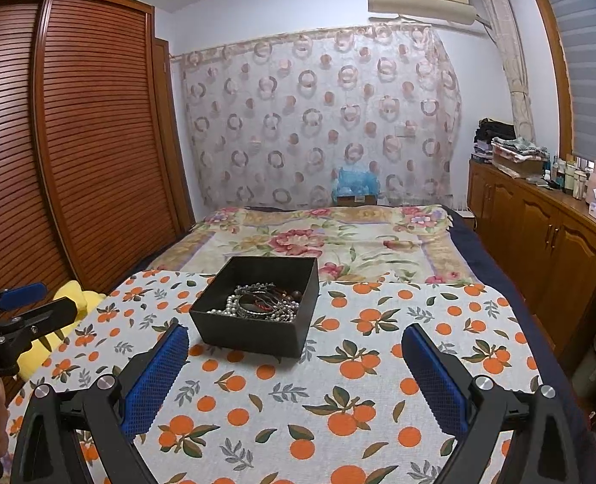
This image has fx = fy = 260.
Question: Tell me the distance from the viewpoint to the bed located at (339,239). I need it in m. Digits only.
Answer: 1.19

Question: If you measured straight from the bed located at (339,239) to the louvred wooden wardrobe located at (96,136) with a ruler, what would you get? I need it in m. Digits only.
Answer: 1.18

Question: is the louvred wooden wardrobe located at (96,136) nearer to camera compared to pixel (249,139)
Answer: yes

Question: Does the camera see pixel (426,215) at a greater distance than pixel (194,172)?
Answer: no

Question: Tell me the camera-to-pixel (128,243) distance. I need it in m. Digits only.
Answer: 1.02

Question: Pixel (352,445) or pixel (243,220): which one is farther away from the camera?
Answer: pixel (243,220)

